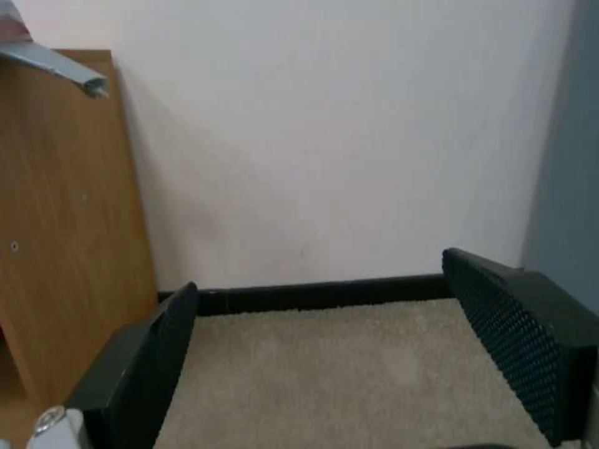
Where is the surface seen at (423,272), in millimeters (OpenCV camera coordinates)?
(272, 74, 660)

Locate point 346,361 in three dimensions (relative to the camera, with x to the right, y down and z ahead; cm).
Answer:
(8.7, 18.4, 55.2)

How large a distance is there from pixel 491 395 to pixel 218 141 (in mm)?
573

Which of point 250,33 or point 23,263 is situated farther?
point 250,33

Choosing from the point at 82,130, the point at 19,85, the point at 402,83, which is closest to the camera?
the point at 19,85

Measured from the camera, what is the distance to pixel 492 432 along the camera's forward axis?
1.454 feet

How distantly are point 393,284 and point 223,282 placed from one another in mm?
370

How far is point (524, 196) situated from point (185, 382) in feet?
2.338

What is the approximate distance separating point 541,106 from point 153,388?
0.712 metres

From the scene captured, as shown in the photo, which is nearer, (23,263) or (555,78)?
(23,263)

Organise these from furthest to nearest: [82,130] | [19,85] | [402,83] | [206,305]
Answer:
[206,305] → [402,83] → [82,130] → [19,85]

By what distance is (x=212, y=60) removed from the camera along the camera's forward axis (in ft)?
1.724

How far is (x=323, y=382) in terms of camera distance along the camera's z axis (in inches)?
20.53

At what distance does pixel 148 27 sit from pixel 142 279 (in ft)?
1.155

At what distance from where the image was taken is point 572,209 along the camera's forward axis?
1.659 feet

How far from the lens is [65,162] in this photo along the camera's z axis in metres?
0.409

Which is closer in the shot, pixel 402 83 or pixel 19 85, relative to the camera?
pixel 19 85

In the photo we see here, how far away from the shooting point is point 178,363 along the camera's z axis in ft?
0.358

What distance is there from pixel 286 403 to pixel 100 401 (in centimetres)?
46.2

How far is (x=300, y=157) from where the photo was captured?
22.80 inches

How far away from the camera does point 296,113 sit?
55.5 centimetres

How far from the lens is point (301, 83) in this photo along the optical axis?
0.539 metres

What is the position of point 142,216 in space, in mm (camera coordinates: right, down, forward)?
(-315, -17, 609)
